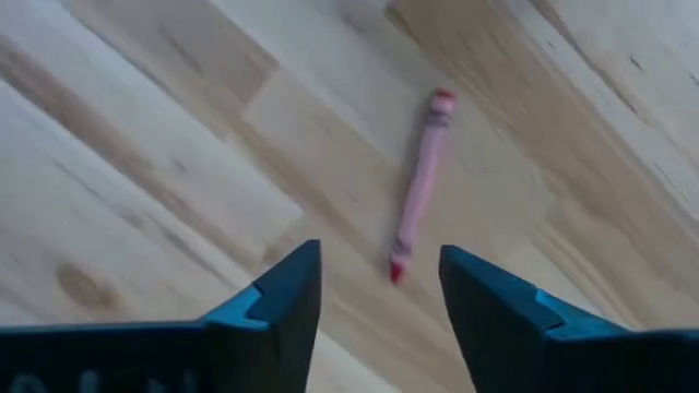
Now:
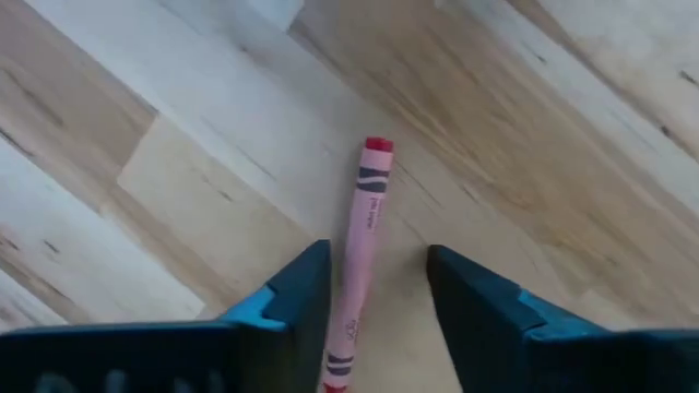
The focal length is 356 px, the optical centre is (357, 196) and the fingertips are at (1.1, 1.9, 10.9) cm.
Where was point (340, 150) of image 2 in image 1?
[412, 98]
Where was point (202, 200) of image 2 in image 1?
[308, 132]
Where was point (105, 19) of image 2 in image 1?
out of view
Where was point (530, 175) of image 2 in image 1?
[539, 122]
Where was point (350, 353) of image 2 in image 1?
[411, 238]
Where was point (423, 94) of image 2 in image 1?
[472, 61]
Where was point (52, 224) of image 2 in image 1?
[183, 148]
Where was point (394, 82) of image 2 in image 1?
[454, 53]
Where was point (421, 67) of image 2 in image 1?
[472, 43]
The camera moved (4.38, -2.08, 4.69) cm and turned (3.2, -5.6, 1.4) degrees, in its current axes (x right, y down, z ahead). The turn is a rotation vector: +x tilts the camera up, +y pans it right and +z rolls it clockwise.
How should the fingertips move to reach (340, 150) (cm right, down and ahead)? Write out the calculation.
Same point in image 1: (412, 98)
Lens distortion: small
Without the rotation = (412, 98) rotated by (-3.2, 5.6, -1.4) degrees = (445, 116)
Disparity in x = 445 - 340 = 105 px
Pixels from centre = 445 - 357 = 88 px
Depth = (focal length * move right - pixels from centre * move ahead) / disparity = (356 * 4.38 - 88 * 4.69) / 105 = (1559.28 - 412.72) / 105 = 1146.56 / 105 = 10.9 cm
Right of the camera = (x - centre x) * depth / focal length = (340 - 357) * 10.9 / 356 = -0.5 cm
Down from the camera = (y - centre y) * depth / focal length = (150 - 196) * 10.9 / 356 = -1.4 cm
Offset = (right, down, depth) - fingertips = (-0.5, -1.4, 10.9) - (1.1, 1.9, 10.9) = (-1.6, -3.3, 0.0) cm
Would the fingertips close on that exact spot? no
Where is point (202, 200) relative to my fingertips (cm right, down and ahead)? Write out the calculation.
Same point in image 1: (308, 132)
Lens distortion: small
Without the rotation = (308, 132) rotated by (-3.2, 5.6, -1.4) degrees = (342, 154)
Disparity in x = 342 - 202 = 140 px
Pixels from centre = 342 - 357 = -15 px
Depth = (focal length * move right - pixels from centre * move ahead) / disparity = (356 * 4.38 - (-15) * 4.69) / 140 = (1559.28 - (-70.35)) / 140 = 1629.63 / 140 = 11.6 cm
Right of the camera = (x - centre x) * depth / focal length = (202 - 357) * 11.6 / 356 = -5.1 cm
Down from the camera = (y - centre y) * depth / focal length = (200 - 196) * 11.6 / 356 = 0.1 cm
Offset = (right, down, depth) - fingertips = (-5.1, 0.1, 11.6) - (1.1, 1.9, 10.9) = (-6.2, -1.8, 0.7) cm
Would the fingertips close on that exact spot? no
